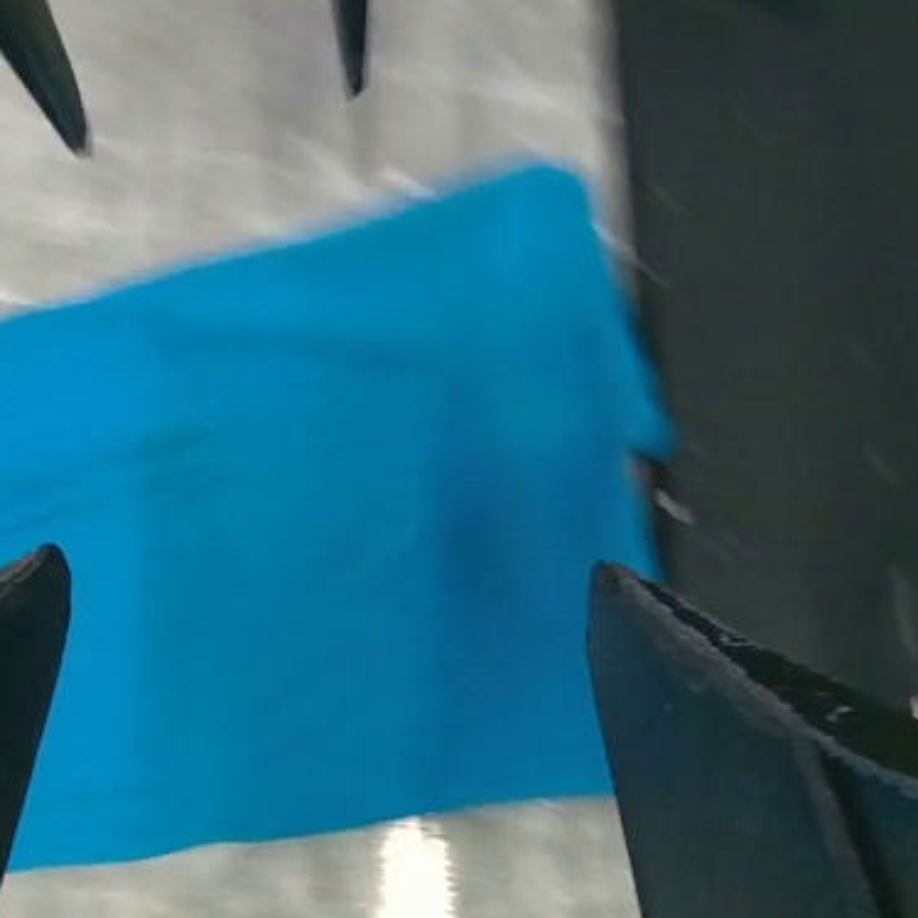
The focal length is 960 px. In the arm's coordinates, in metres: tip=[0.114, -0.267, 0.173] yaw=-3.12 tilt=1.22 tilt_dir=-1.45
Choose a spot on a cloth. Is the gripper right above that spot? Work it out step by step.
Cloth: pixel (325, 467)
Where the gripper would land: (481, 686)
Gap right in the image ≈ -0.050 m
Gap up in the image ≈ 0.072 m
Image right, in the arm's axes = (cos(yaw), sin(yaw)) = (cos(-3.12), sin(-3.12)) = (-1.000, -0.022)
Image up, in the arm's axes = (-sin(yaw), cos(yaw)) = (0.022, -1.000)
Move = gap right × image right + gap up × image up = -0.050 × (-1.000, -0.022) + 0.072 × (0.022, -1.000) = (0.052, -0.071) m
Target = tip + move = (0.114, -0.267) + (0.052, -0.071) = (0.166, -0.338) m
Length of the move = √(0.052² + (-0.071)²) = 0.088 m
Lined up (within 0.02 m)? 0.088 ≥ 0.02, so no
